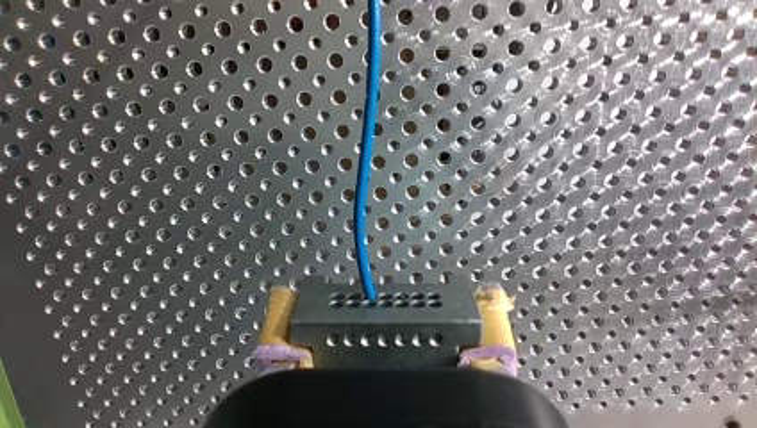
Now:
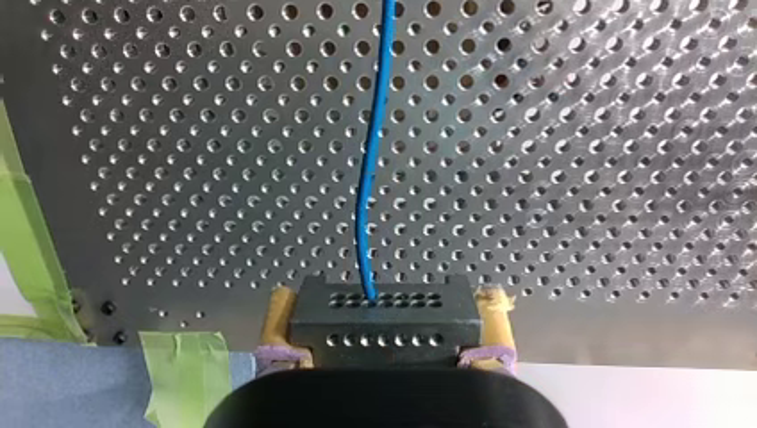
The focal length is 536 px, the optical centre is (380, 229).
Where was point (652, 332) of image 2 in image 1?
out of view
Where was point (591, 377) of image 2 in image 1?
out of view
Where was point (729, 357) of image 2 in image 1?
out of view
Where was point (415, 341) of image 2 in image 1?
moved
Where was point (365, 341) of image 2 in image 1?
moved
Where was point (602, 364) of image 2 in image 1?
out of view
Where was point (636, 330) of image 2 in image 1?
out of view
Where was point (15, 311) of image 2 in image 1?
out of view
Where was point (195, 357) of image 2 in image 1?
out of view
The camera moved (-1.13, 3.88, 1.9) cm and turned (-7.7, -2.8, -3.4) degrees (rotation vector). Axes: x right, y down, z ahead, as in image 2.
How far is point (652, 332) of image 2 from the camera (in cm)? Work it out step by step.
Match in image 1: out of view, so can't triangulate
Estimated depth ≈ 38.9 cm
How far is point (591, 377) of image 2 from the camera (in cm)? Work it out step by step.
Match in image 1: out of view, so can't triangulate
Estimated depth ≈ 41.7 cm
